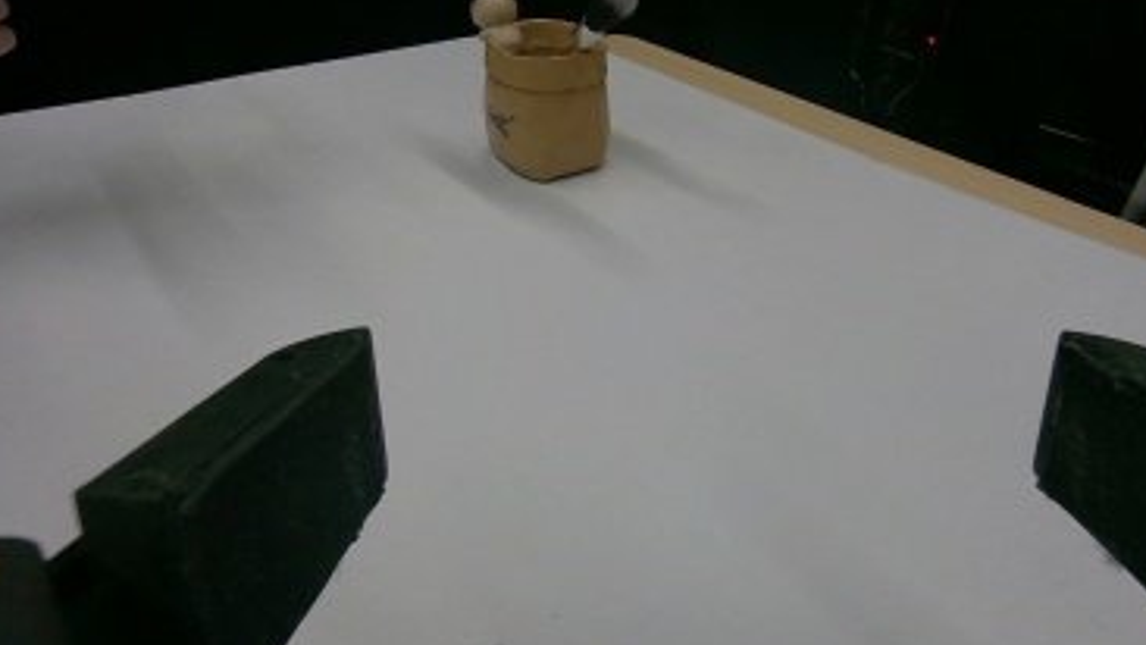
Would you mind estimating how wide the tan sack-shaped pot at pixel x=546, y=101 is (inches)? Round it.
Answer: About 3 inches across.
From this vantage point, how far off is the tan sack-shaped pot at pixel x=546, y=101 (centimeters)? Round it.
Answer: That's 39 centimeters.
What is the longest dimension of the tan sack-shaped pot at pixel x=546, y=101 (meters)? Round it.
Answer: About 0.10 meters.
